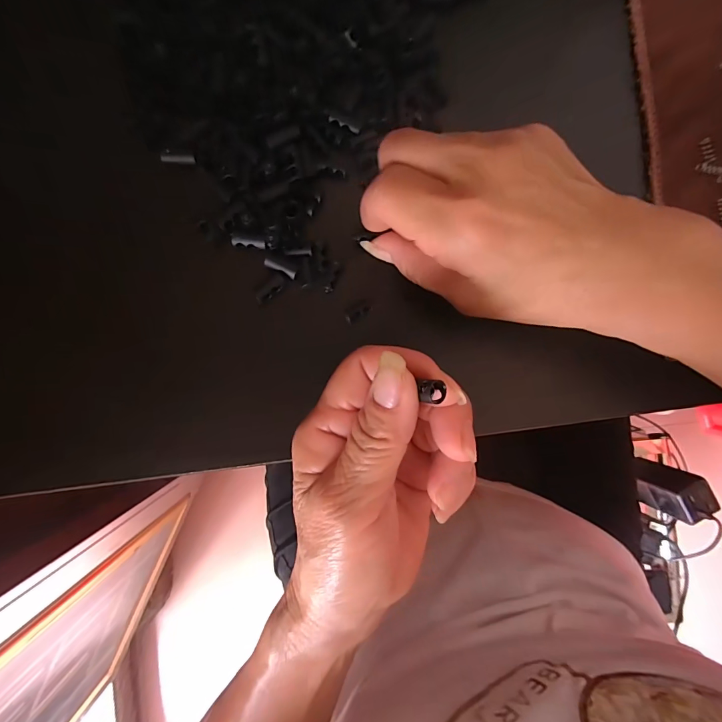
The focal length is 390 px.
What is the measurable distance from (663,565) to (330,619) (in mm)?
769

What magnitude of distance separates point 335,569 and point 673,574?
791 mm

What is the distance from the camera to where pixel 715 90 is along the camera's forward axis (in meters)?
0.221

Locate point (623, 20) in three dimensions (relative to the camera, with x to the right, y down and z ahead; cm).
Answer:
(15.0, -19.5, 22.5)

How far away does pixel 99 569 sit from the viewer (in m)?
0.510

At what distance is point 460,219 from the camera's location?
144 mm

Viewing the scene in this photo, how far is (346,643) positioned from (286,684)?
0.038 metres

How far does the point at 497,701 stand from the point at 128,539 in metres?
0.555

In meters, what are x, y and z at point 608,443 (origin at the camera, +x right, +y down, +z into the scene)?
(0.294, 0.098, 0.466)

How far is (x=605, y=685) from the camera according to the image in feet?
0.623

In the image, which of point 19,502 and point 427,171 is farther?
point 19,502

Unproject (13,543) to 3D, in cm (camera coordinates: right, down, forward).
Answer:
(-41.3, 21.7, 46.8)

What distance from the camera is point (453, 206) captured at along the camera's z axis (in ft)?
0.471

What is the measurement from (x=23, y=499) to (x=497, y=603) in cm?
55.4

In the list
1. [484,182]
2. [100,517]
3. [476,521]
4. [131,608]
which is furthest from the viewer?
[131,608]

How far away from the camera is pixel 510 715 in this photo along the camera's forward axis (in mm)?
184

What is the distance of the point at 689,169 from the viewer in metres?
0.219

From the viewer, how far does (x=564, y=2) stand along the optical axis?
22.7 cm

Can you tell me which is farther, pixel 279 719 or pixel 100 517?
pixel 100 517

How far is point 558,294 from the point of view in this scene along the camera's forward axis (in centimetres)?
16.1

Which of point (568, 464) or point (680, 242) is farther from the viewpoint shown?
point (568, 464)

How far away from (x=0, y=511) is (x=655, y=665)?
0.621m

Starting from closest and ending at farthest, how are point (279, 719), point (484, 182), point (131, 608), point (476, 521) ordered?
point (484, 182) < point (279, 719) < point (476, 521) < point (131, 608)
